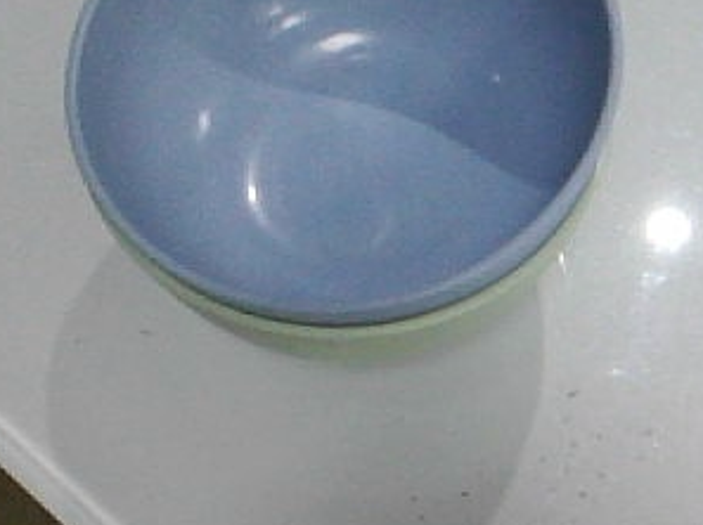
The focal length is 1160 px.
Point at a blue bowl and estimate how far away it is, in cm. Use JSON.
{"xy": [344, 62], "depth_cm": 34.1}
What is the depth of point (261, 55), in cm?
33.1
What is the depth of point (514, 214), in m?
0.317
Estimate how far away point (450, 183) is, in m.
0.330
